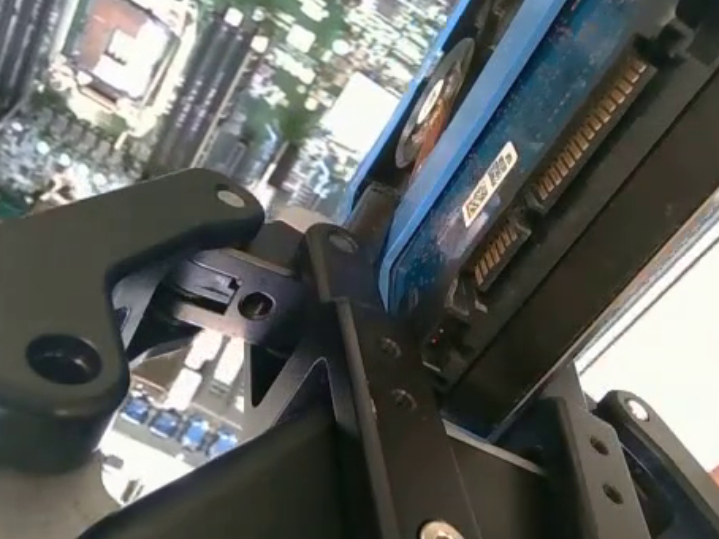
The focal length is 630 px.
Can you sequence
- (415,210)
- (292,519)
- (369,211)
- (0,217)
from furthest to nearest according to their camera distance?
(0,217) → (369,211) → (415,210) → (292,519)

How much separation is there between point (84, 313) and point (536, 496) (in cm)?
6.3

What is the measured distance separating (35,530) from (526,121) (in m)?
0.08

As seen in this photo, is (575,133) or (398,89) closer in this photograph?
(575,133)

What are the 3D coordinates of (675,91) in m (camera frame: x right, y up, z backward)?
(0.041, 0.023, -0.078)

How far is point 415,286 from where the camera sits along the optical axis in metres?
0.11

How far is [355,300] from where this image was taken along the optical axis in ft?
0.32

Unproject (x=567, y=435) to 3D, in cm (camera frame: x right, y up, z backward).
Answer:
(3.1, -2.5, -9.0)

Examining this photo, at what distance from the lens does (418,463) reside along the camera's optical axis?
7.1 cm

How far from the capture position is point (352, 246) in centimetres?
11.3

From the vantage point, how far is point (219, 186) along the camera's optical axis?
10.7 centimetres

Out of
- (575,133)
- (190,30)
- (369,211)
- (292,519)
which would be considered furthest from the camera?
(190,30)

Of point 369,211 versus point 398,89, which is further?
point 398,89

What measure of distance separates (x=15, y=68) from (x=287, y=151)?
0.609ft

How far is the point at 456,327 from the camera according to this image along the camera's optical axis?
10.0 cm

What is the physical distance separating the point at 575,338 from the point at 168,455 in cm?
37.3

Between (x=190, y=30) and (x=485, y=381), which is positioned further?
(x=190, y=30)

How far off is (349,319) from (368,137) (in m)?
0.35

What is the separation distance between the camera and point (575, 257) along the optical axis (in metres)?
0.09

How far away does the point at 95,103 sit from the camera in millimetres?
437

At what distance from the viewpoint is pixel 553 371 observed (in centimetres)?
9.8

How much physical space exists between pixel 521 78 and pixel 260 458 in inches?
2.91

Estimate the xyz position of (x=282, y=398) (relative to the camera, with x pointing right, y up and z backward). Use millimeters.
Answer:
(-12, -20, -98)
